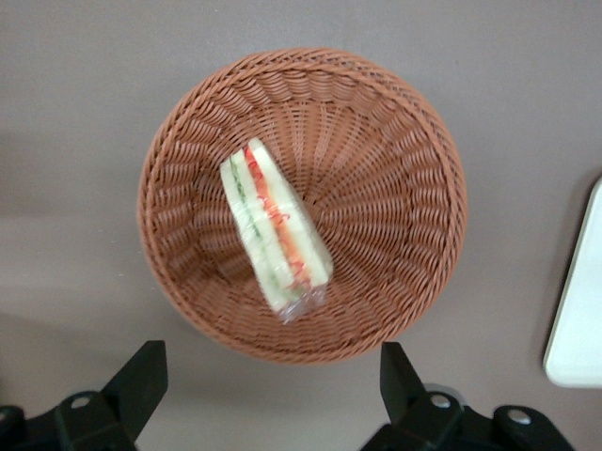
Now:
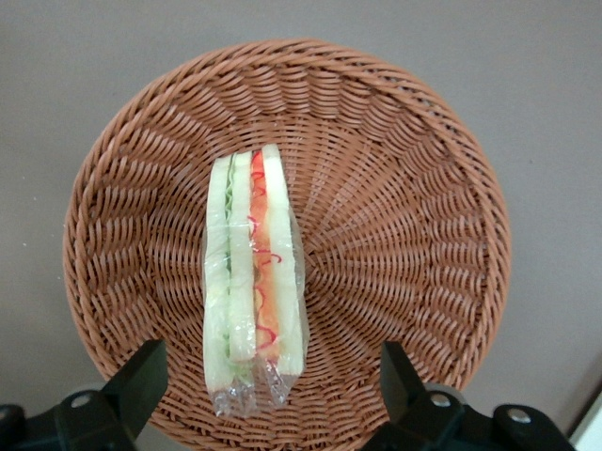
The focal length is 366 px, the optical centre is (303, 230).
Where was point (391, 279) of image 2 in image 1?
[381, 198]
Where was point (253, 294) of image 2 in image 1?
[280, 245]
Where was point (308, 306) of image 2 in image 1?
[328, 240]
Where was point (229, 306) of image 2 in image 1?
[267, 258]
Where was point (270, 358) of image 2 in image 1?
[304, 279]
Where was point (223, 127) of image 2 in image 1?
[215, 138]
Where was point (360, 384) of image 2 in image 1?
[389, 282]
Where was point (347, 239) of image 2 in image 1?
[337, 181]
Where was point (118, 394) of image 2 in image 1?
on the gripper
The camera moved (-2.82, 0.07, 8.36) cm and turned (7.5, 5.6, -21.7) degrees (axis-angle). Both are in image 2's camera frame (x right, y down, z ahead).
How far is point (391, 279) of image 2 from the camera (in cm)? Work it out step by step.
Same point in image 1: (381, 198)
Lens distortion: small
With the camera's turn undone = (381, 198) rotated by (-7.5, -5.6, 21.7) degrees = (342, 269)
Parallax in x = 342 − 391 = -49 px
Pixels from centre = 342 − 303 = 39 px
Depth = (focal length × move right − pixels from centre × move ahead) / parallax = (366 × (-2.82) − 39 × 8.36) / (-49) = (-1032.12 − 326.04) / (-49) = -1358.16 / (-49) = 27.7 cm
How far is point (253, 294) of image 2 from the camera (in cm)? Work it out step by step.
Same point in image 1: (280, 245)
Lens distortion: small
With the camera's turn undone = (280, 245) rotated by (-7.5, -5.6, 21.7) degrees = (231, 276)
Parallax in x = 231 − 253 = -22 px
Pixels from centre = 231 − 303 = -72 px
Depth = (focal length × move right − pixels from centre × move ahead) / parallax = (366 × (-2.82) − (-72) × 8.36) / (-22) = (-1032.12 − (-601.92)) / (-22) = -430.2 / (-22) = 19.6 cm
